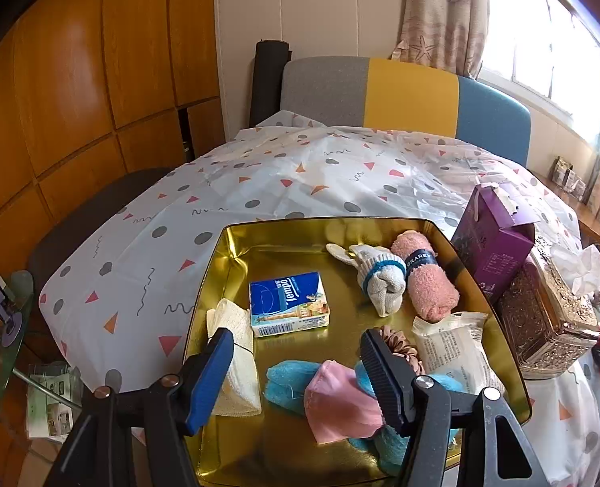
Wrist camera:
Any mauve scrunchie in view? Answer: yes
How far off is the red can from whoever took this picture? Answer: I can't tell, because I don't see any red can.
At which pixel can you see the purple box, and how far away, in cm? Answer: (x=495, y=243), 19.3cm
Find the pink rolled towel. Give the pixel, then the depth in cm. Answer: (x=424, y=275), 23.7cm
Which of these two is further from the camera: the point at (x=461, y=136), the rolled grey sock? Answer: the point at (x=461, y=136)
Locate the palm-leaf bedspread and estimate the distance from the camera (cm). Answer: I can't see the palm-leaf bedspread here.
